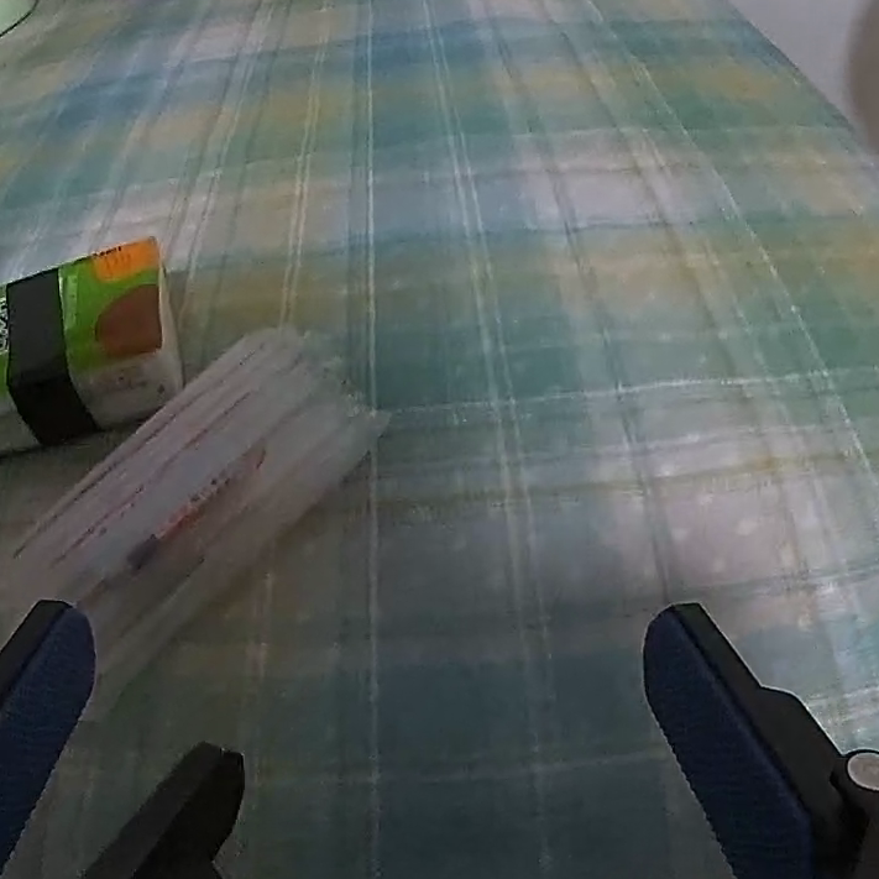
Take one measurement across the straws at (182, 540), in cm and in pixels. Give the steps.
Actual size ≈ 4.2 cm
Edges: (108, 457), (230, 594)
Size in pixels = √((230 - 108)² + (594 - 457)²) = 183 px
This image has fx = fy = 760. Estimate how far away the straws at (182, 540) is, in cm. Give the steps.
Depth = focal length · actual size / size in pixels = 760 · 4.2 / 183 = 17.4 cm
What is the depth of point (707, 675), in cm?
8.9
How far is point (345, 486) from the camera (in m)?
0.18
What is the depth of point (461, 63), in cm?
32.2
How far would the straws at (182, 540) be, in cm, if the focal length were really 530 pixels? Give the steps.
Depth = focal length · actual size / size in pixels = 530 · 4.2 / 183 = 12.2 cm
